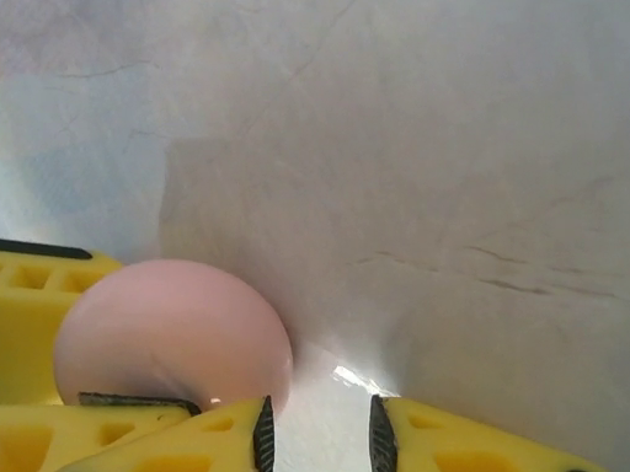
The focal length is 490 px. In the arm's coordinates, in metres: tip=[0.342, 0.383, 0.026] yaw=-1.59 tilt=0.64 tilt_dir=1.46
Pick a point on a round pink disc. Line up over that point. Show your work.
Round pink disc: at (175, 330)
Where the gripper would land: (353, 389)
Error right in the picture: about -0.022 m
Error up in the picture: about 0.019 m
Picture right, in the arm's axes = (cos(yaw), sin(yaw)) = (cos(-1.59), sin(-1.59)) = (-0.019, -1.000)
Picture up, in the arm's axes = (-sin(yaw), cos(yaw)) = (1.000, -0.019)
Move = error right * picture right + error up * picture up = -0.022 * (-0.019, -1.000) + 0.019 * (1.000, -0.019) = (0.019, 0.022) m
New position = tip + move = (0.342, 0.383) + (0.019, 0.022) = (0.361, 0.405) m
Distance to move = sqrt(0.019^2 + 0.022^2) = 0.029 m
Already lined up (within 0.02 m)? 0.029 >= 0.02, so no
